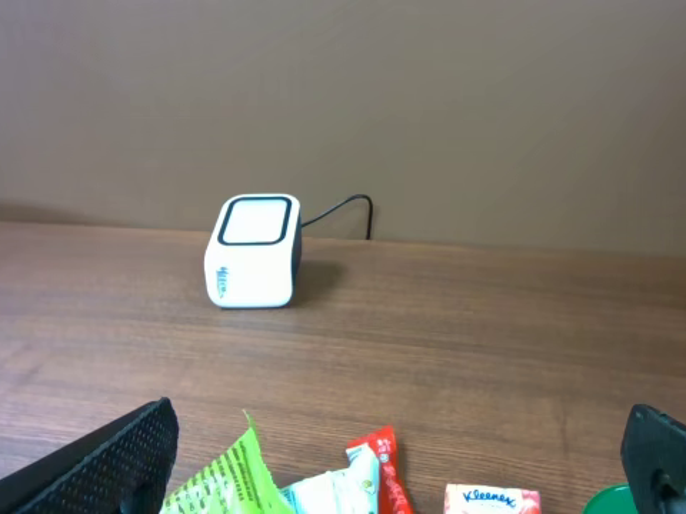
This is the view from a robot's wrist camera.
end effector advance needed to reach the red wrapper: 15 centimeters
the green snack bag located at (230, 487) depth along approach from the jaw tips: 10 centimeters
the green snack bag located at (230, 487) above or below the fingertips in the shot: below
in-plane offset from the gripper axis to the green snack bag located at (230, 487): left by 9 centimeters; down by 15 centimeters
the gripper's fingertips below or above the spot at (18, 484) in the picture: above
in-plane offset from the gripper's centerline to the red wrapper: left by 1 centimeter, down by 16 centimeters
